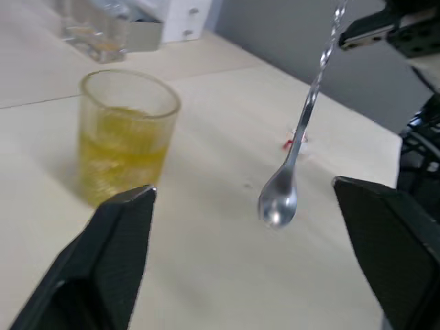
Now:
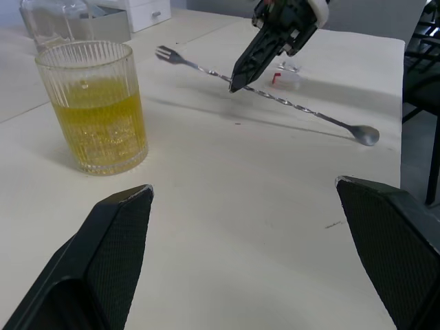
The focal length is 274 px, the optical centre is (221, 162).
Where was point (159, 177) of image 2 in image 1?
[161, 227]
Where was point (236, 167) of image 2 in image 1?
[239, 237]
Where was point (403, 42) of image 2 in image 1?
[399, 138]
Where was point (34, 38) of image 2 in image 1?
[62, 16]
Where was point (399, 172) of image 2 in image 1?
hidden
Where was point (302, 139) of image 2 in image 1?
[303, 221]
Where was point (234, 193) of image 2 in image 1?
[233, 269]
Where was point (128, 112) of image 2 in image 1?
[155, 158]
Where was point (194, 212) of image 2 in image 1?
[190, 282]
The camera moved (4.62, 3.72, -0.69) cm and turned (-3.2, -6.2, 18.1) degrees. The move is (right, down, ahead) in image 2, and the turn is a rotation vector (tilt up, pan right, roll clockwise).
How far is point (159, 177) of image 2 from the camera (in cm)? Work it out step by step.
In image 1: (161, 227)
Lens distortion: small
Corrected for the turn = (161, 227) rotated by (3.2, 6.2, -18.1) degrees = (212, 221)
Disparity in x = 212 − 159 = 53 px
Pixels from centre = 212 − 221 = -9 px
Depth = (focal length × move right − pixels from centre × move ahead) ÷ disparity = (274 × 4.62 − (-9) × (-0.69)) ÷ 53 = (1265.88 − 6.21) ÷ 53 = 1259.67 ÷ 53 = 23.8 cm
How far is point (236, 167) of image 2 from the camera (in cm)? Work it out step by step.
In image 1: (239, 237)
Lens distortion: small
Corrected for the turn = (239, 237) rotated by (3.2, 6.2, -18.1) degrees = (288, 208)
Disparity in x = 288 − 236 = 52 px
Pixels from centre = 288 − 221 = 67 px
Depth = (focal length × move right − pixels from centre × move ahead) ÷ disparity = (274 × 4.62 − 67 × (-0.69)) ÷ 52 = (1265.88 − (-46.23)) ÷ 52 = 1312.11 ÷ 52 = 25.2 cm
